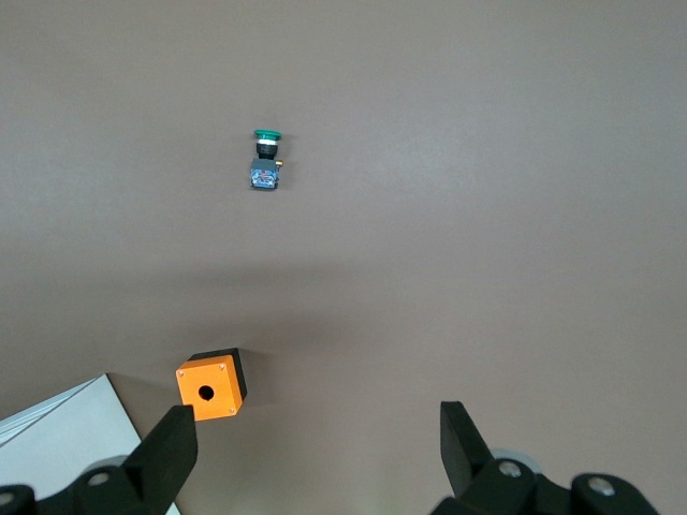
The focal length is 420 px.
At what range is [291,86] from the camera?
1.906ft

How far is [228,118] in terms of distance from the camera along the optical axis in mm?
589

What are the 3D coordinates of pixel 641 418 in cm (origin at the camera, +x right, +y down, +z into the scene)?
(45.8, 24.8, 63.9)

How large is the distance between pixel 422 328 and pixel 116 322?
0.468 metres

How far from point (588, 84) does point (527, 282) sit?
0.289m

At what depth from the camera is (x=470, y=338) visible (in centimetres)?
62.7

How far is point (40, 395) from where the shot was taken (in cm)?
65.4

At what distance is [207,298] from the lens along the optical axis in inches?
24.67

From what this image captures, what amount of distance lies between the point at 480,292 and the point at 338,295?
21.1 cm

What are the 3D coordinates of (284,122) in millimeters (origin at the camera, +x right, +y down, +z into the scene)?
(-87, -194, 588)

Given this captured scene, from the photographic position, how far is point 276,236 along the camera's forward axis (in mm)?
611

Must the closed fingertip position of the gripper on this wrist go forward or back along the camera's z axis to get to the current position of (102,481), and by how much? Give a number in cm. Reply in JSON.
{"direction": "back", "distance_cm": 6.1}

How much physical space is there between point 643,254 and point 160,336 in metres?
0.733

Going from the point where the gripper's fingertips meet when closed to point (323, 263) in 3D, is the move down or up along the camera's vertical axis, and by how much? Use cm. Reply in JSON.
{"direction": "up", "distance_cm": 5.4}

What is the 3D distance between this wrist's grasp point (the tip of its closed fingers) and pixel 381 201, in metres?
0.464

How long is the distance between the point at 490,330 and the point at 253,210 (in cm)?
39.5

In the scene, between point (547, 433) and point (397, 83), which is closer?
point (397, 83)

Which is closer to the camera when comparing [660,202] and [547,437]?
[660,202]

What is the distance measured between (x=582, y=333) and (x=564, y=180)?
0.230m

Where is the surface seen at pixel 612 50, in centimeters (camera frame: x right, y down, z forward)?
(36.5, -28.6, 56.4)

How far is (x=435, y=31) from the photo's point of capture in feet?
1.856

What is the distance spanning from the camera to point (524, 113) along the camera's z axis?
1.899 ft

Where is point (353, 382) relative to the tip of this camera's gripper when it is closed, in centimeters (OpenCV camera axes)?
(2.2, 13.1, 47.7)

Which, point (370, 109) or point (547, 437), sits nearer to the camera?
point (370, 109)

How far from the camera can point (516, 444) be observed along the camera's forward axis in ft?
2.131
